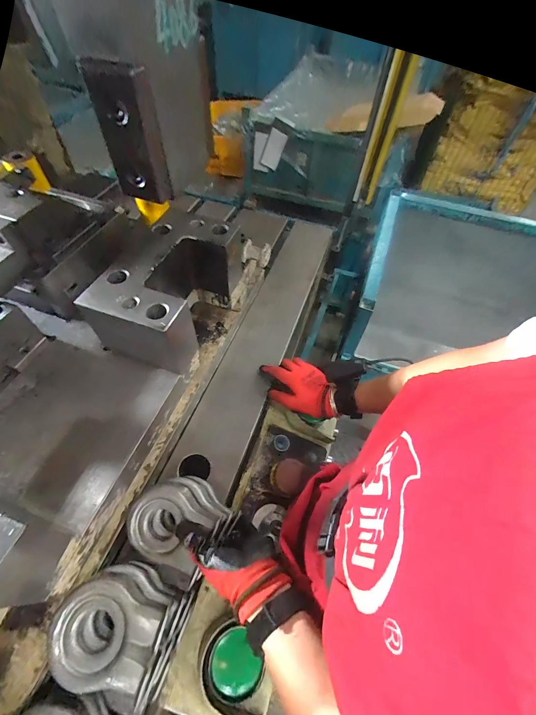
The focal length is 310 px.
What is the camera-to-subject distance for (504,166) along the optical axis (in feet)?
5.611

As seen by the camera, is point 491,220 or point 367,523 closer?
point 367,523

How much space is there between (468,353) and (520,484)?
234 millimetres

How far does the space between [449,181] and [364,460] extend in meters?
2.431

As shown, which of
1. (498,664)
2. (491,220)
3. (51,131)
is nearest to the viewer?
(498,664)

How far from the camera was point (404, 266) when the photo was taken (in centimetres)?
124.0

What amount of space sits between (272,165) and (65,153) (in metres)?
1.006

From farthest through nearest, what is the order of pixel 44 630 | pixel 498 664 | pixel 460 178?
1. pixel 460 178
2. pixel 44 630
3. pixel 498 664

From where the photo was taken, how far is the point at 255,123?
1400 mm

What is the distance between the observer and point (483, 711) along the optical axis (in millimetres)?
133

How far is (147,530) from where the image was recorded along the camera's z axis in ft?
1.379

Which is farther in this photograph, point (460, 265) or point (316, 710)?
point (460, 265)

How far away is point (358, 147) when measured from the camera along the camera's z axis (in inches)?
47.72

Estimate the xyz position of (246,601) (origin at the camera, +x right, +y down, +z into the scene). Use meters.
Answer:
(-0.023, 0.252, 0.319)

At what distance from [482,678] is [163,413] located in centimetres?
40.0

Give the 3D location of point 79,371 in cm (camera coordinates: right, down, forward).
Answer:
(-27.8, 2.0, 45.6)

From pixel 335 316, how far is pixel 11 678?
2171mm

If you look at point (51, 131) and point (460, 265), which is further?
point (460, 265)

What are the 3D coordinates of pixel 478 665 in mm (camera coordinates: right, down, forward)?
(95, 139, 140)

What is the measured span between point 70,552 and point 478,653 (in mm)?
368

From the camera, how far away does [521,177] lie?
5.634ft

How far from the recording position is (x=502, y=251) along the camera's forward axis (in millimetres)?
1068

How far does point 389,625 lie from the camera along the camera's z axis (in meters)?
0.178
